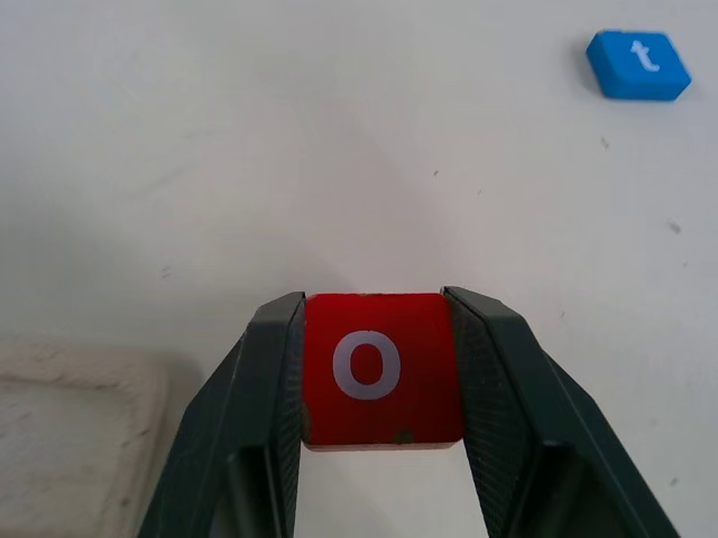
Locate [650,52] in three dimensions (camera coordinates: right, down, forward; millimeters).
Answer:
(123, -90, 181)

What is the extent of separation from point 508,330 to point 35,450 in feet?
0.374

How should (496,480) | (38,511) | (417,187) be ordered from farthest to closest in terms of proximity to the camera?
(417,187) > (38,511) > (496,480)

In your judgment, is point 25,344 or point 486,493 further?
point 25,344

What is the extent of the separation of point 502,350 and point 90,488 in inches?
3.96

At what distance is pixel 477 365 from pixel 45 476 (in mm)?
105

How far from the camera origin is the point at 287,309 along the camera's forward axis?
8.9cm

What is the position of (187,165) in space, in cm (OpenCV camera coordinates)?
(-5.8, -3.6, 15.4)

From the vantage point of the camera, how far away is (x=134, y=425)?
0.111m

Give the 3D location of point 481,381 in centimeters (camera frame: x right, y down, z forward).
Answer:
(2.2, 2.0, 7.7)

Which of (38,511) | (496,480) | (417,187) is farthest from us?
(417,187)

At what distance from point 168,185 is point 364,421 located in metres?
0.108

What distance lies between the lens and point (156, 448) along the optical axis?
0.112m

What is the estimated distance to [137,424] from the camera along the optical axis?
111 mm

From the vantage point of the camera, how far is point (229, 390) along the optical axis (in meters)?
0.065

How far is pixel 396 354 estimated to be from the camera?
92 millimetres

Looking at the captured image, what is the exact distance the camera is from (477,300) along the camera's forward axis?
0.300 feet

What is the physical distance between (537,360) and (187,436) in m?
0.053

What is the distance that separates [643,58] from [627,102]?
0.72 inches

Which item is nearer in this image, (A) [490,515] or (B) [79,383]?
(A) [490,515]

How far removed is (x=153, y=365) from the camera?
11.8cm

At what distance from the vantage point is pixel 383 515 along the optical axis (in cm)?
10.0

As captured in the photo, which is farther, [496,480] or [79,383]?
[79,383]
